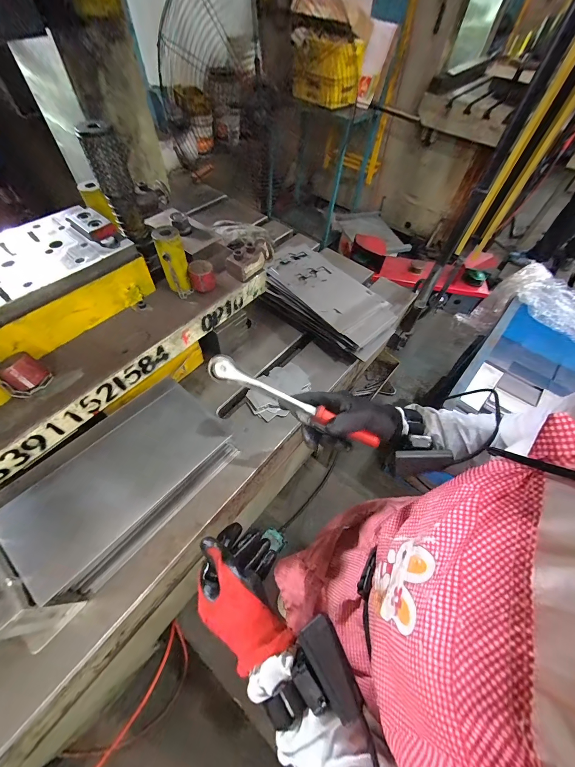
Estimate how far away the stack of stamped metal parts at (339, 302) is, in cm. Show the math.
Endpoints: (275, 254), (390, 335)
True size: about 31.4 cm
Apparent size = sqrt((390 - 275)^2 + (335 - 254)^2) = 141 px
Focal length: about 290 px
Depth = focal length * true size / apparent size = 290 * 31.4 / 141 = 64.6 cm
